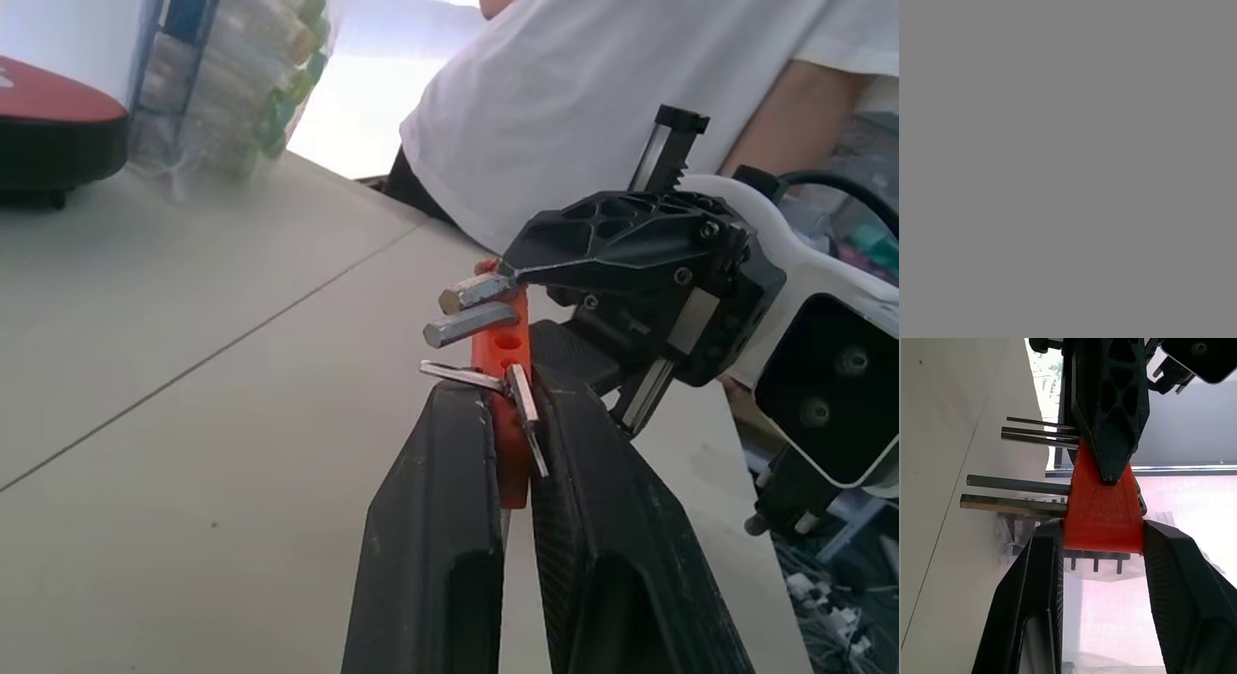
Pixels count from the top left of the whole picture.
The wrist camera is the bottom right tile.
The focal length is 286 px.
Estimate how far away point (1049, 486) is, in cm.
10.8
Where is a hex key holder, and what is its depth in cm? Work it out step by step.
Position in the image: (1102, 510)
Opposite edges: (1069, 495), (1137, 498)
Size in the image = sqrt((1137 - 1069)^2 + (498 - 495)^2) = 68 px
Physical size: about 2.3 cm
Depth = focal length * physical size / size in the image = 286 * 2.3 / 68 = 9.7 cm
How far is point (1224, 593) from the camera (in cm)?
6.4
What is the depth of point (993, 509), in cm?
10.8
